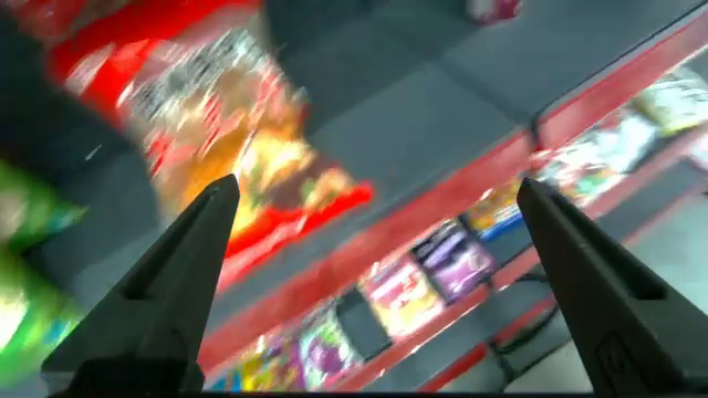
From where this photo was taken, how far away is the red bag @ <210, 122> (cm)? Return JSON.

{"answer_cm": 31.1}

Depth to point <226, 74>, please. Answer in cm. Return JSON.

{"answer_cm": 31.0}

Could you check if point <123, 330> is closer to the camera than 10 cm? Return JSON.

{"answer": true}

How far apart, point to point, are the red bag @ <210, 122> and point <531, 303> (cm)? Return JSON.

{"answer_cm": 100.5}

